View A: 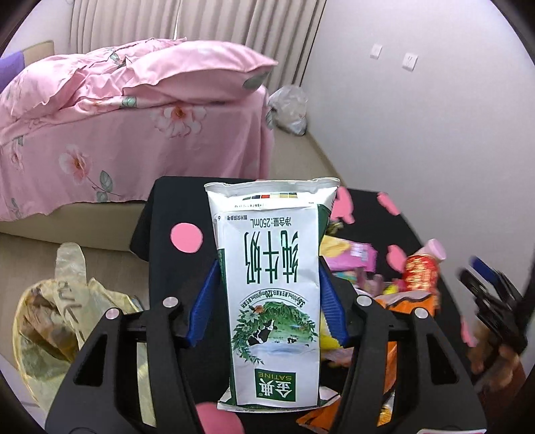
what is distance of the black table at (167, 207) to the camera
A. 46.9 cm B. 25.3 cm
B. 25.3 cm
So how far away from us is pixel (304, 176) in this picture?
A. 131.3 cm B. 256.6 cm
A. 131.3 cm
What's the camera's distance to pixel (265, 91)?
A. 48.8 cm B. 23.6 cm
A. 48.8 cm
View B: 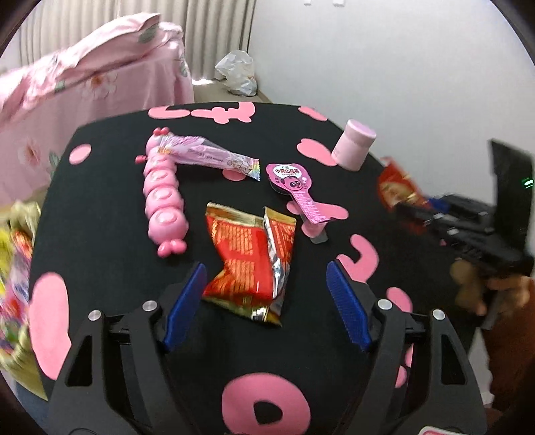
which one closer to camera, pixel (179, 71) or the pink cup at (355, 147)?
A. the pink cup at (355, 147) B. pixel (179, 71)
A. the pink cup at (355, 147)
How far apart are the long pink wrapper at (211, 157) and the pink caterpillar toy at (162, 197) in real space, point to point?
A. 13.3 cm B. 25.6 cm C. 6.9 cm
C. 6.9 cm
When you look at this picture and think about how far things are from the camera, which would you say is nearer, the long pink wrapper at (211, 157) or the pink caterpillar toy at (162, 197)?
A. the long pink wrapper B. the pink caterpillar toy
B. the pink caterpillar toy
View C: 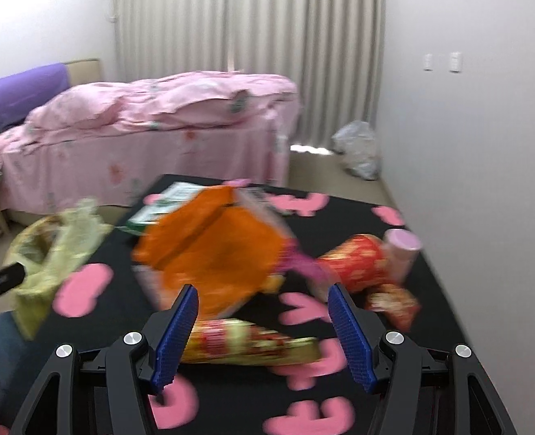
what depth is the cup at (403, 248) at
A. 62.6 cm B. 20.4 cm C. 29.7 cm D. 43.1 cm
C. 29.7 cm
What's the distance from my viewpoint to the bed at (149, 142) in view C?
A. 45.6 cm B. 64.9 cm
B. 64.9 cm
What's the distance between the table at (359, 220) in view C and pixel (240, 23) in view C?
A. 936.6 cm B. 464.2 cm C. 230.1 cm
C. 230.1 cm
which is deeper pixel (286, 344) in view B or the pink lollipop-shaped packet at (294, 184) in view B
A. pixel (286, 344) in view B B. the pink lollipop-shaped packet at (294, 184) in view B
B. the pink lollipop-shaped packet at (294, 184) in view B
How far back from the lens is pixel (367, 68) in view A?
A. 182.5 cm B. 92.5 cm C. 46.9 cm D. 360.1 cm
B. 92.5 cm
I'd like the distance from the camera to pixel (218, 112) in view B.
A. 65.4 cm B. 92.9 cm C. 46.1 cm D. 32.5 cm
D. 32.5 cm
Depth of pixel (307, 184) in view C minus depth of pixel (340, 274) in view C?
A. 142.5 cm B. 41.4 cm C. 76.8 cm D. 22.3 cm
A. 142.5 cm
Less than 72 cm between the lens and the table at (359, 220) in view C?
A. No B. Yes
B. Yes
